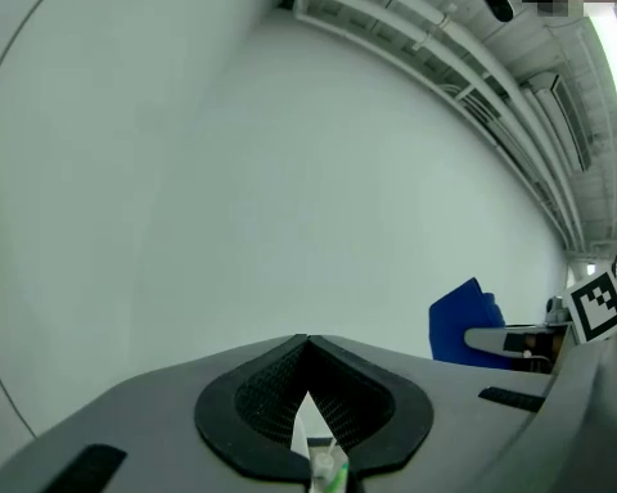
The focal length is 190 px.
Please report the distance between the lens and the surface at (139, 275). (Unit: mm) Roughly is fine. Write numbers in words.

Six hundred sixty-five millimetres

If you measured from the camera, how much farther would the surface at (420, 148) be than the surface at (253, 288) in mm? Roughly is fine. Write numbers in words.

One hundred ninety-eight millimetres

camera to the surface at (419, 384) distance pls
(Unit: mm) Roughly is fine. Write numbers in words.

Fifty-nine millimetres

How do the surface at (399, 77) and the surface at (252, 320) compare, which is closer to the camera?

The surface at (252, 320)

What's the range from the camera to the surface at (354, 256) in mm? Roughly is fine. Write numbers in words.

Nine hundred fifteen millimetres

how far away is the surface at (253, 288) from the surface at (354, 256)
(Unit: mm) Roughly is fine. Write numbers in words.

Four hundred eighty-four millimetres

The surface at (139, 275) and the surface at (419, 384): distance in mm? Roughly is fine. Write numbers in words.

Nine hundred seventy-nine millimetres

